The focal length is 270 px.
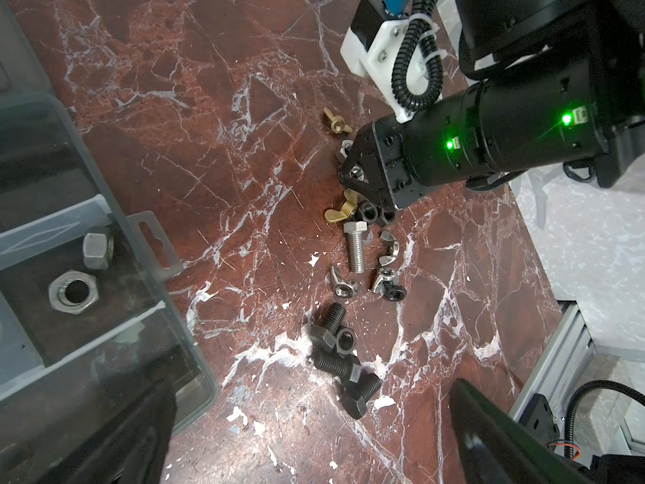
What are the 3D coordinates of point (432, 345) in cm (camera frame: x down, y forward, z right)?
(11.7, 33.3, 13.2)

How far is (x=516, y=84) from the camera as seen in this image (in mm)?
145

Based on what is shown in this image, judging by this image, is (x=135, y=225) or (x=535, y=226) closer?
(x=135, y=225)

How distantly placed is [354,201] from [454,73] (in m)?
0.323

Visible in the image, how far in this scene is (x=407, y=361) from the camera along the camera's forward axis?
311mm

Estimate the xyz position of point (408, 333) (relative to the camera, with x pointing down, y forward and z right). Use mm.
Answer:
(99, 318, 99)

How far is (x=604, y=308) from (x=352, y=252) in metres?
0.532

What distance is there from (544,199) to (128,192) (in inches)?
24.66

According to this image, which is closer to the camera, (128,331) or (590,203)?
(128,331)

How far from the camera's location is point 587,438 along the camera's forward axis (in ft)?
1.375

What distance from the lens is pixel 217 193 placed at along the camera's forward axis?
9.24 inches

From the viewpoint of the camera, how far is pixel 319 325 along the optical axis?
0.864ft

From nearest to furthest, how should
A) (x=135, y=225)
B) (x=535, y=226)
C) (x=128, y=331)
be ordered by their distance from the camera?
(x=135, y=225)
(x=128, y=331)
(x=535, y=226)

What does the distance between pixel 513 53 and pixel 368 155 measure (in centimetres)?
9.7

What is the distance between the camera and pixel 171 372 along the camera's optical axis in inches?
7.79

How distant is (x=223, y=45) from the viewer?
25.8 centimetres

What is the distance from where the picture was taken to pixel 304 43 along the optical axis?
306 millimetres

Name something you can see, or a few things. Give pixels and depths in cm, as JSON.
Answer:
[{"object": "table", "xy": [223, 125], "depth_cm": 24.6}]
